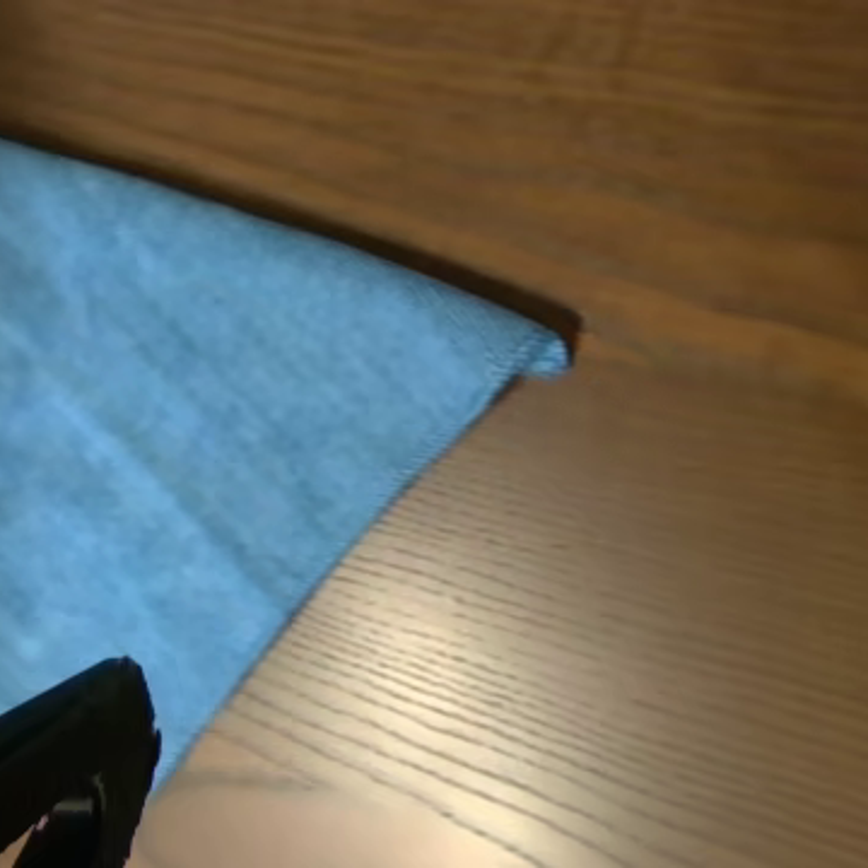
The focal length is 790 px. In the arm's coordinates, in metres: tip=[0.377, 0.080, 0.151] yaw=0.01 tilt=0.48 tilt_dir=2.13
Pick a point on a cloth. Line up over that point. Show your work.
Cloth: at (107, 394)
Where the gripper would land: (650, 527)
Gap right in the picture ≈ -0.205 m
Gap up in the picture ≈ 0.042 m
Picture right, in the arm's axes = (cos(yaw), sin(yaw)) = (cos(0.01), sin(0.01)) = (1.000, 0.010)
Picture up, in the arm's axes = (-sin(yaw), cos(yaw)) = (-0.010, 1.000)
Move = gap right · picture right + gap up · picture up = -0.205 · (1.000, 0.010) + 0.042 · (-0.010, 1.000) = (-0.205, 0.040) m
New position = tip + move = (0.377, 0.080) + (-0.205, 0.040) = (0.172, 0.120) m
Length of the move = √((-0.205)² + 0.040²) = 0.209 m
Lined up to begin with (within 0.02 m)? 0.209 ≥ 0.02, so no
